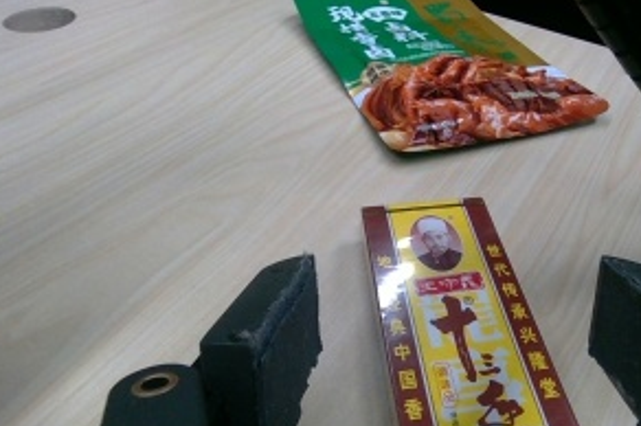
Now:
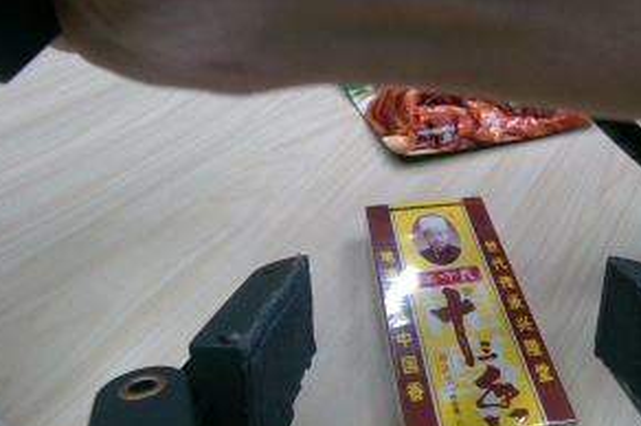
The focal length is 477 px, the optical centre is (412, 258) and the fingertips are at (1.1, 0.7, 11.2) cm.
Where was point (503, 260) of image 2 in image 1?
[506, 265]
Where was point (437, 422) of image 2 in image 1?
out of view
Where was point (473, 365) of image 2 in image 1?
[474, 380]
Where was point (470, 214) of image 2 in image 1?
[471, 215]
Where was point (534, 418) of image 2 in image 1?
out of view
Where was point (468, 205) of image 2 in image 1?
[469, 206]
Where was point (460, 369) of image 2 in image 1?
[461, 384]
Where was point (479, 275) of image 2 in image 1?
[481, 282]
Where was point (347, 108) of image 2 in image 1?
[343, 101]
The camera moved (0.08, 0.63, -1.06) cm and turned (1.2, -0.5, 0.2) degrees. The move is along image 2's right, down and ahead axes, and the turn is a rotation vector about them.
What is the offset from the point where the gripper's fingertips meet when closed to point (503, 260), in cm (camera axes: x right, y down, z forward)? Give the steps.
Same point in image 1: (506, 265)
Lens distortion: small
Without the rotation = (506, 265) rotated by (-1.2, 0.5, -0.2) degrees = (510, 275)
Disparity in y = 275 - 260 = 15 px
Pixels from centre = 275 - 258 = 17 px
Depth = (focal length * move down - pixels from centre * move ahead) / disparity = (477 * 0.63 - 17 * (-1.06)) / 15 = (300.51 - (-18.02)) / 15 = 318.53 / 15 = 21.2 cm
Right of the camera = (x - centre x) * depth / focal length = (503 - 412) * 21.2 / 477 = 4.0 cm
Down from the camera = (y - centre y) * depth / focal length = (260 - 258) * 21.2 / 477 = 0.1 cm
From the fingertips = (right, down, depth) - fingertips = (4.0, 0.1, 21.2) - (1.1, 0.7, 11.2) = (2.9, -0.6, 10.0) cm
Between the fingers? no
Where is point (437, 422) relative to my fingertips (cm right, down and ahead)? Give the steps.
Same point in image 1: out of view, so can't triangulate
Estimated depth ~ 15.8 cm
Right of the camera = (x - centre x) * depth / focal length = (437 - 412) * 15.8 / 477 = 0.8 cm
Down from the camera = (y - centre y) * depth / focal length = (422 - 258) * 15.8 / 477 = 5.4 cm
From the fingertips = (right, down, depth) - fingertips = (0.8, 5.4, 15.8) - (1.1, 0.7, 11.2) = (-0.3, 4.7, 4.6) cm
Between the fingers? no
